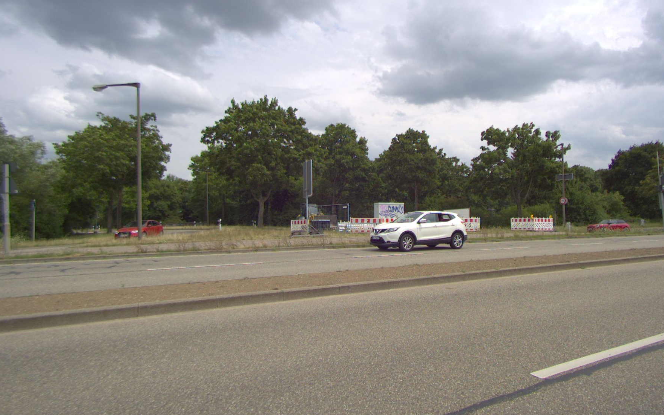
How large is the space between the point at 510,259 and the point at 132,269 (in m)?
9.28

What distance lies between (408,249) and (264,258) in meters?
5.32

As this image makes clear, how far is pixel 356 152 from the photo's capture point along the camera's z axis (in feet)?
158

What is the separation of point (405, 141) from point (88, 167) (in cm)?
3186

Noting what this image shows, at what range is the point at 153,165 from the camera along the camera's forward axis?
3026cm

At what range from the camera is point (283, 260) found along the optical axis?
10.8 meters

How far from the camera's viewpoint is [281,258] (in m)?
11.1

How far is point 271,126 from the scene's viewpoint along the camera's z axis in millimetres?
39696

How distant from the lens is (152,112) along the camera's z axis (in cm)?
3172

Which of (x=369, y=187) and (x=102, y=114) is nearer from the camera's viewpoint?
(x=102, y=114)

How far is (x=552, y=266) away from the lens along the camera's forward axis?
29.3 feet

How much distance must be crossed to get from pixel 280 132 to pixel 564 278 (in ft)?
117

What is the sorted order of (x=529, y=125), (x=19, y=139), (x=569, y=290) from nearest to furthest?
(x=569, y=290) < (x=19, y=139) < (x=529, y=125)

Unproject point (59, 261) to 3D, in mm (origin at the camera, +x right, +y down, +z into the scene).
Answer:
(-7937, 1502, 11104)

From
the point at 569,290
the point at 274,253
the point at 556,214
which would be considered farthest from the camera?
the point at 556,214

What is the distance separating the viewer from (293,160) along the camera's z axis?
152ft

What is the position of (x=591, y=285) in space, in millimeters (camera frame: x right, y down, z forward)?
(4996, 1439, 6993)

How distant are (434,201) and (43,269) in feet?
137

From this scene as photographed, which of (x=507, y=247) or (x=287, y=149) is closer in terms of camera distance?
(x=507, y=247)

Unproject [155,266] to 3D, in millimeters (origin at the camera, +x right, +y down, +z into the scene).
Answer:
(-4385, 1410, 9388)

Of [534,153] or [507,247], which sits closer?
[507,247]

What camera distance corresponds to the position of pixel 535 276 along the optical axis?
7.78 m

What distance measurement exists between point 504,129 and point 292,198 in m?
31.4
